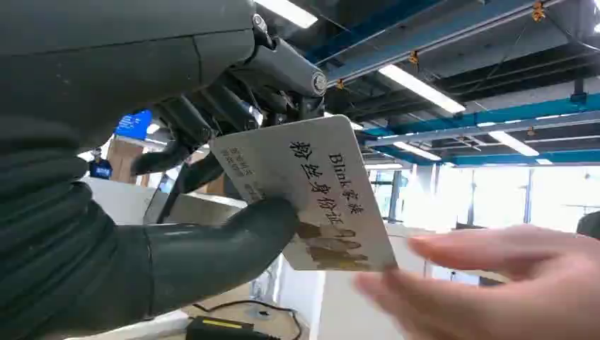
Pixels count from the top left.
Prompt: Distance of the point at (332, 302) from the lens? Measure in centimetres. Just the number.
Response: 35.9

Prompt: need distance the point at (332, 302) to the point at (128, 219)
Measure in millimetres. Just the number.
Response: 1338

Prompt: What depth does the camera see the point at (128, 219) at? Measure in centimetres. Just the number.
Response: 141.0

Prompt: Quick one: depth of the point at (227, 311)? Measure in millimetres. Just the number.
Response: 676

